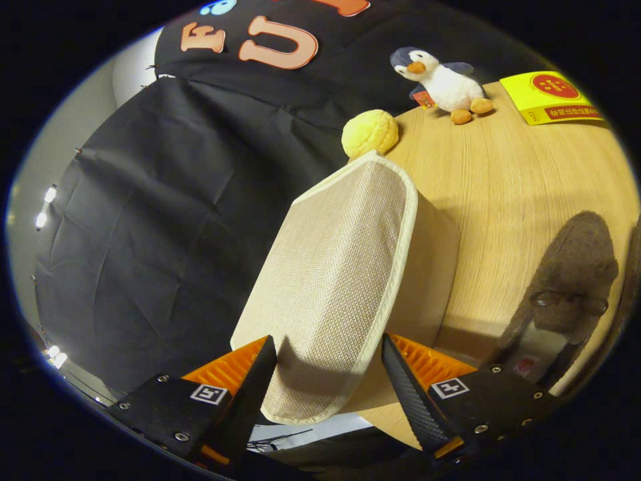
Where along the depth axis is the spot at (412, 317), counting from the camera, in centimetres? 16.4cm
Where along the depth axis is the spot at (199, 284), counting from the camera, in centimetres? 80.3cm
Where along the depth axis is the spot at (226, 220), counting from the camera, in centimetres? 85.3cm
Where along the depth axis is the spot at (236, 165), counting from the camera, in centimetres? 84.6cm
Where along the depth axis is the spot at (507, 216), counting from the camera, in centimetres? 19.6cm
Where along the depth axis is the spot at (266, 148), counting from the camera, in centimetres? 88.4cm
